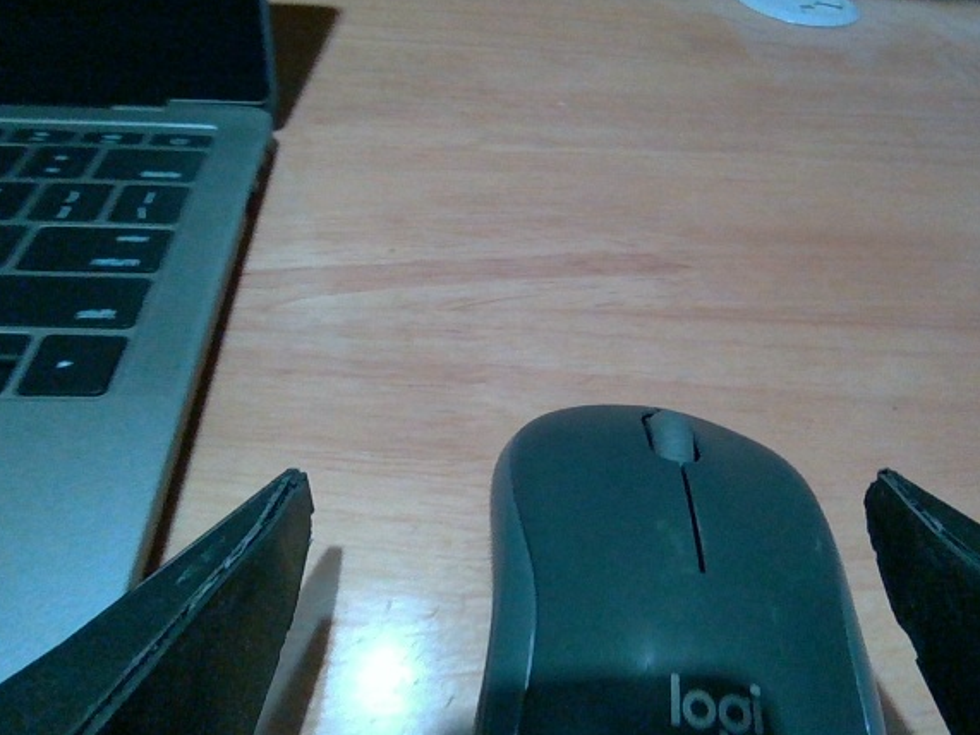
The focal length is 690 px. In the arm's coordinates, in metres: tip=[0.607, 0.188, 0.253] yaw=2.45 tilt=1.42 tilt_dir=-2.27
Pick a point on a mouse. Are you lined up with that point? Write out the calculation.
Mouse: at (673, 588)
Going straight down, the gripper lands at: (579, 510)
Gap right in the image ~ 0.012 m
Gap up in the image ~ -0.013 m
Image right, in the arm's axes = (cos(yaw), sin(yaw)) = (cos(2.45), sin(2.45)) = (-0.770, 0.638)
Image up, in the arm's axes = (-sin(yaw), cos(yaw)) = (-0.638, -0.770)
Move = gap right * image right + gap up * image up = 0.012 * (-0.770, 0.638) + (-0.013) * (-0.638, -0.770) = (-0.001, 0.018) m
Target = tip + move = (0.607, 0.188) + (-0.001, 0.018) = (0.606, 0.206) m
Length of the move = sqrt((-0.001)**2 + 0.018**2) = 0.018 m
Lined up (within 0.02 m)? 0.018 < 0.02, so yes
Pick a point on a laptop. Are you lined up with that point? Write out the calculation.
Laptop: at (81, 270)
Going straight down, the gripper lands at: (579, 510)
Gap right in the image ~ -0.111 m
Gap up in the image ~ 0.068 m
Image right, in the arm's axes = (cos(yaw), sin(yaw)) = (cos(2.45), sin(2.45)) = (-0.770, 0.638)
Image up, in the arm's axes = (-sin(yaw), cos(yaw)) = (-0.638, -0.770)
Move = gap right * image right + gap up * image up = -0.111 * (-0.770, 0.638) + 0.068 * (-0.638, -0.770) = (0.042, -0.123) m
Target = tip + move = (0.607, 0.188) + (0.042, -0.123) = (0.649, 0.065) m
Length of the move = sqrt(0.042**2 + (-0.123)**2) = 0.130 m
Lined up (within 0.02 m)? 0.130 >= 0.02, so no
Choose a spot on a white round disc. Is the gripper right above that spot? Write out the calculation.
White round disc: at (795, 2)
Going straight down, the gripper lands at: (579, 510)
Gap right in the image ~ 0.137 m
Gap up in the image ~ 0.344 m
Image right, in the arm's axes = (cos(yaw), sin(yaw)) = (cos(2.45), sin(2.45)) = (-0.770, 0.638)
Image up, in the arm's axes = (-sin(yaw), cos(yaw)) = (-0.638, -0.770)
Move = gap right * image right + gap up * image up = 0.137 * (-0.770, 0.638) + 0.344 * (-0.638, -0.770) = (-0.325, -0.177) m
Target = tip + move = (0.607, 0.188) + (-0.325, -0.177) = (0.282, 0.011) m
Length of the move = sqrt((-0.325)**2 + (-0.177)**2) = 0.370 m
Lined up (within 0.02 m)? 0.370 >= 0.02, so no
